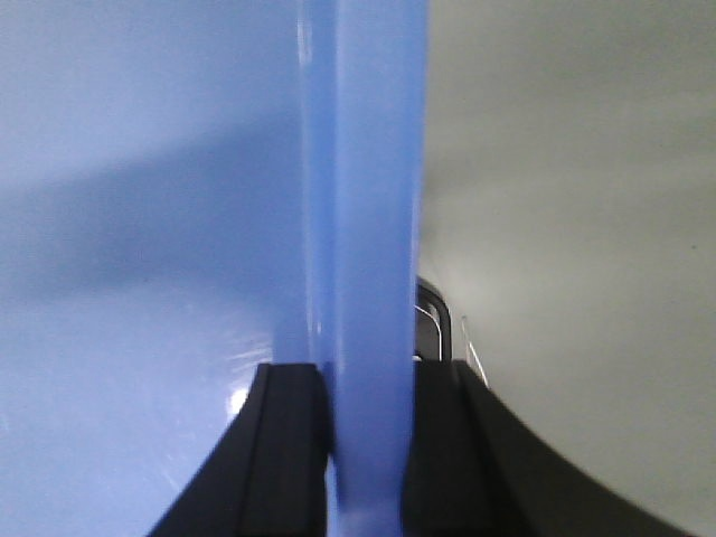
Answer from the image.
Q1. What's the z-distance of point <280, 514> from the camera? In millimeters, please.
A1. 70mm

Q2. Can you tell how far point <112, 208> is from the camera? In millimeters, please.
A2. 158mm

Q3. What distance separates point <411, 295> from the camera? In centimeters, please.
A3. 9.4cm

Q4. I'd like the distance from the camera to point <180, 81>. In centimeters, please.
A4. 15.2cm

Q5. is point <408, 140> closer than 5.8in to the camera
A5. yep

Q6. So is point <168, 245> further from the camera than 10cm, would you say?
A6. yep

